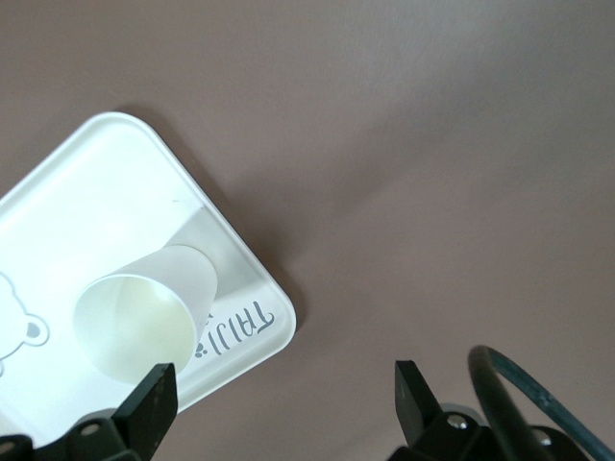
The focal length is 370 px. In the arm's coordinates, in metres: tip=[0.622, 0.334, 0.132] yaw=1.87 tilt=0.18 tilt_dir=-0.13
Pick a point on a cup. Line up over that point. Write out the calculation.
Cup: pixel (122, 336)
Spot straight below the gripper: (306, 261)
Gap right in the picture ~ -0.118 m
Gap up in the picture ~ -0.030 m
Picture right, in the arm's axes = (cos(yaw), sin(yaw)) = (cos(1.87), sin(1.87)) = (-0.295, 0.956)
Picture up, in the arm's axes = (-sin(yaw), cos(yaw)) = (-0.956, -0.295)
Move = gap right * picture right + gap up * picture up = -0.118 * (-0.295, 0.956) + (-0.030) * (-0.956, -0.295) = (0.063, -0.104) m
New position = tip + move = (0.622, 0.334) + (0.063, -0.104) = (0.685, 0.230) m
Distance to move = sqrt(0.063**2 + (-0.104)**2) = 0.122 m
Already lined up (within 0.02 m)? 0.122 >= 0.02, so no
